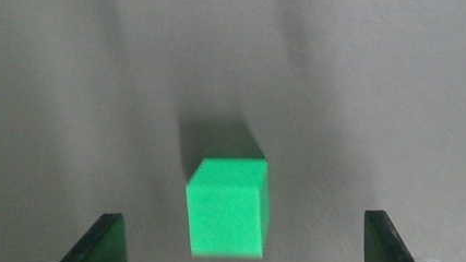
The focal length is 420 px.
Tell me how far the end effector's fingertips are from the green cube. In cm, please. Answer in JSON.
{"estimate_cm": 3.8}
